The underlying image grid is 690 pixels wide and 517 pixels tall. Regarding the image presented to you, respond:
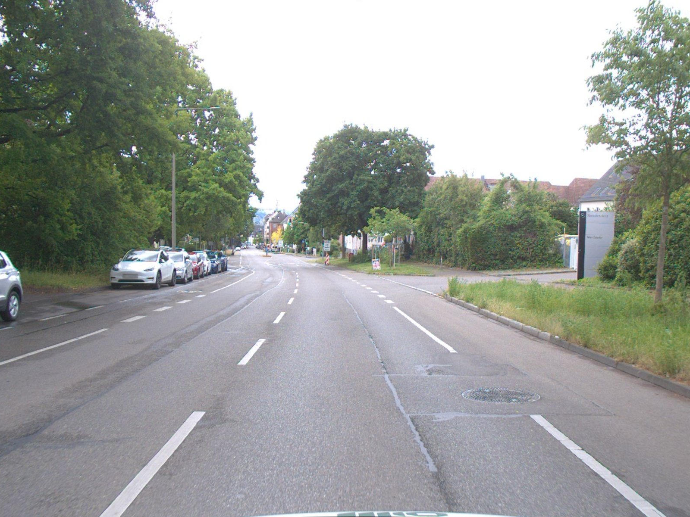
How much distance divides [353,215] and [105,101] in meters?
47.7

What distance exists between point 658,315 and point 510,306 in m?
5.70

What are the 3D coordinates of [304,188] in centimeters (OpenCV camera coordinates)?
(-408, -667, 6998)

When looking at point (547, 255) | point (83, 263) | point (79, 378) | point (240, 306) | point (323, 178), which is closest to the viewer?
point (79, 378)

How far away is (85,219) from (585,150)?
2460 cm

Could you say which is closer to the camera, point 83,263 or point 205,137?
point 83,263

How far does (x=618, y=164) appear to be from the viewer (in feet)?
45.4

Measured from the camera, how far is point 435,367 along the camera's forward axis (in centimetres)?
977

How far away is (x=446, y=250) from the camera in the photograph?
56.8m

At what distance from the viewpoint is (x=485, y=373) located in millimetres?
9118

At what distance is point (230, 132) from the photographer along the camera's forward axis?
200ft

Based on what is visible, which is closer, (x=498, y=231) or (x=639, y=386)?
(x=639, y=386)

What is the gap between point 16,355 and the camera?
414 inches

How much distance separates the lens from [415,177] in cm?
7431

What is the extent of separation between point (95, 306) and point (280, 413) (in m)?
14.5

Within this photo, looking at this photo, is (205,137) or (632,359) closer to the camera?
(632,359)

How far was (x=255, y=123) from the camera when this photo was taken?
2479 inches

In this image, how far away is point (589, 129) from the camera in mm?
12402

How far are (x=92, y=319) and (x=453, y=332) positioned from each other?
8451mm

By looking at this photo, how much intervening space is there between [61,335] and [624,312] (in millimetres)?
10793

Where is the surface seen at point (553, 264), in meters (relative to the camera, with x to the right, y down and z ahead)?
(14.08, 0.38, 46.67)

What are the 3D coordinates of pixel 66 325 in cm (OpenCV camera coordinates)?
(-587, 135, 1479)

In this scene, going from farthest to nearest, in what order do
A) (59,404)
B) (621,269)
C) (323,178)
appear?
(323,178), (621,269), (59,404)
